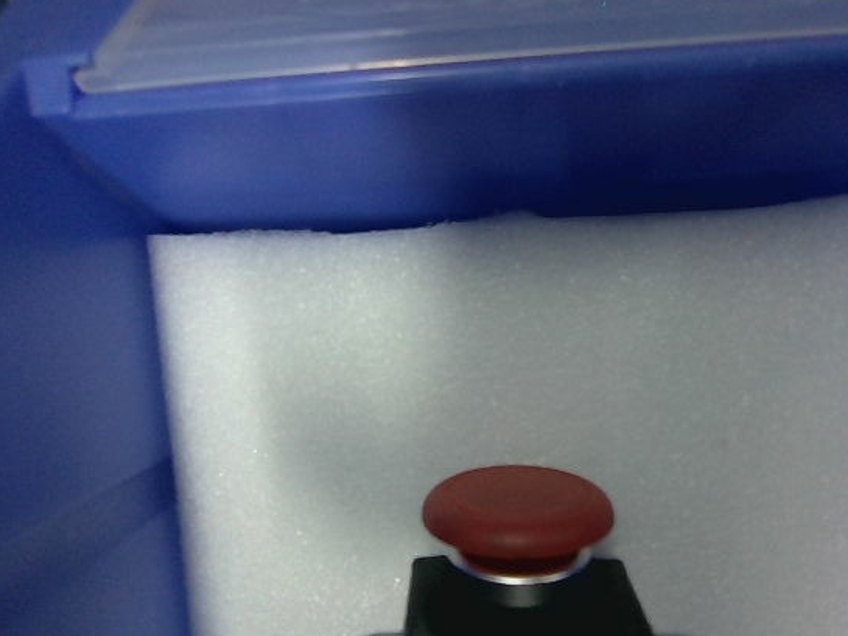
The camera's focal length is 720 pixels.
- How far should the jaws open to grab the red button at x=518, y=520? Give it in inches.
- About 1.5 in
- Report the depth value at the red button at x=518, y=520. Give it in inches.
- About 5.7 in
